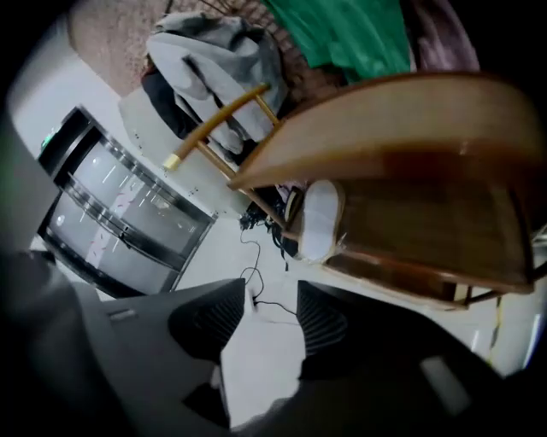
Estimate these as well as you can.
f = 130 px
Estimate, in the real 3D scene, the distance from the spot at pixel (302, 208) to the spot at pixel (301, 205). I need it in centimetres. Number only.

1.7

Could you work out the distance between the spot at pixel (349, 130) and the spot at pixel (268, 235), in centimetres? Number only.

102.7

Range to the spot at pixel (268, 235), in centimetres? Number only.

111.6

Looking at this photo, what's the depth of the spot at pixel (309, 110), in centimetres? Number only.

29.8

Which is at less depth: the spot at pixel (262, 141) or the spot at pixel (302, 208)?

spot at pixel (262, 141)

